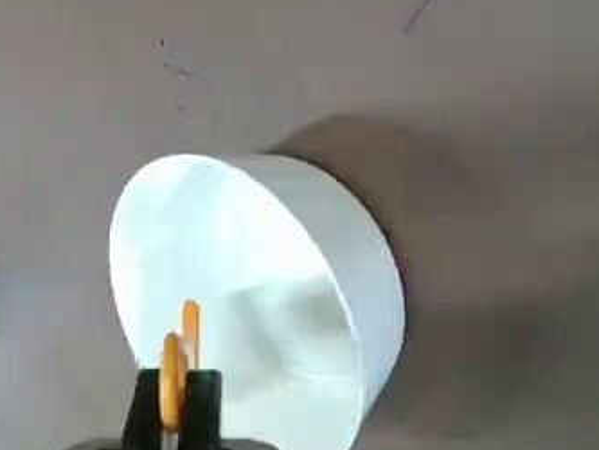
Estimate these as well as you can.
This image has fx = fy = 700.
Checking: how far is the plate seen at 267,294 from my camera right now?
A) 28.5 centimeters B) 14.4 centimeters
A)
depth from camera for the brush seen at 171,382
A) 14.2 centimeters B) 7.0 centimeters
A)
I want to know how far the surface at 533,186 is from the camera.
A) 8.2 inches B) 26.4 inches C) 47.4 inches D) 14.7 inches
A)
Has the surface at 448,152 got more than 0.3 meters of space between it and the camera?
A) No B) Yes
A)
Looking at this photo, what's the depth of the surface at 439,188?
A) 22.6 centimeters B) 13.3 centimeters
A)
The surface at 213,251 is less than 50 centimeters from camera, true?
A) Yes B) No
A)
